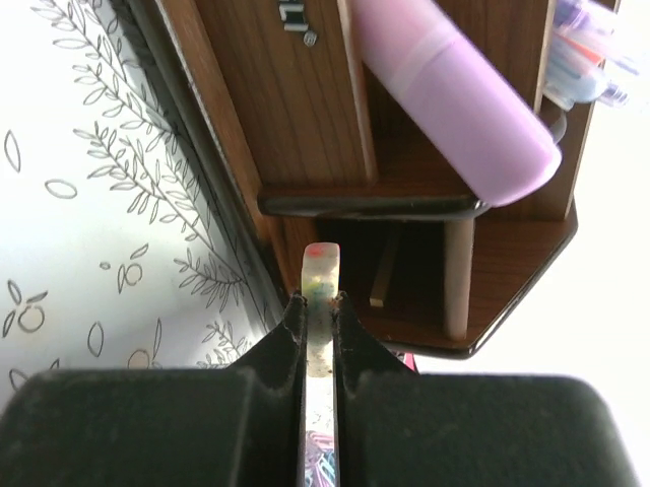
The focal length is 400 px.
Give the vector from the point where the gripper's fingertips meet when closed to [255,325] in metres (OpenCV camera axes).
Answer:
(-0.029, 0.015, 0.027)

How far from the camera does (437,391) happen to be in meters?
0.033

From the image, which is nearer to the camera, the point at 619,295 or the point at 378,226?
the point at 378,226

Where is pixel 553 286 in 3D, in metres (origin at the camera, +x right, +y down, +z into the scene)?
(0.277, 0.047, 0.482)

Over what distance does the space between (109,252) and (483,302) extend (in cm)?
14.8

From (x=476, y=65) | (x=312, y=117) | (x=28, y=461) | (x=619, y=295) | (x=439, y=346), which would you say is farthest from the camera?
(x=619, y=295)

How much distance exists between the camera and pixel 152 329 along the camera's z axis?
0.391 feet

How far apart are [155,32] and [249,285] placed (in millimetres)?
101

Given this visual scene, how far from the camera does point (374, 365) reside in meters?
0.082

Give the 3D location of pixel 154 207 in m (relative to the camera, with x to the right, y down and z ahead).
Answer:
(-0.050, -0.012, 0.118)

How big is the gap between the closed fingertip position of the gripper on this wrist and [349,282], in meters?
0.045

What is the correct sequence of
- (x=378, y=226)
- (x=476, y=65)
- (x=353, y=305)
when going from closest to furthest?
(x=476, y=65)
(x=353, y=305)
(x=378, y=226)

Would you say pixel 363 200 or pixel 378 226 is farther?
pixel 378 226

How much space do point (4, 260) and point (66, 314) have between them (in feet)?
0.062

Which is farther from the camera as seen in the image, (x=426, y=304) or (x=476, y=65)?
(x=426, y=304)

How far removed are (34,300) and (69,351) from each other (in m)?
0.016

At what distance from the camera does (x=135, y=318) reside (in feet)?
0.370

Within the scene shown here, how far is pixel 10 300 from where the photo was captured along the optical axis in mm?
82

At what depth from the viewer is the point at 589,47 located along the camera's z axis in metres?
0.116

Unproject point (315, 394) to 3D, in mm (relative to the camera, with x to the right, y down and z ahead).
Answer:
(-6, 91, 247)

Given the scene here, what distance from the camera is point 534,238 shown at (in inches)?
7.97

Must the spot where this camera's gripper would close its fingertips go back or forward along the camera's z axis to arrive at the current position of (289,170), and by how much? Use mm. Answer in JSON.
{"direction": "back", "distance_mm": 28}

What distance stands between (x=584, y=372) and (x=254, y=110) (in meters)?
0.590

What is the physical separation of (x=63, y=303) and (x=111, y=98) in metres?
0.052

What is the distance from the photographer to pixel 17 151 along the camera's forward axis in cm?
8.1

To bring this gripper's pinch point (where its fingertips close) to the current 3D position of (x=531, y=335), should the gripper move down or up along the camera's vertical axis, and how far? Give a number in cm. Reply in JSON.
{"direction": "down", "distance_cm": 9.7}

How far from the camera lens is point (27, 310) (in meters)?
0.085
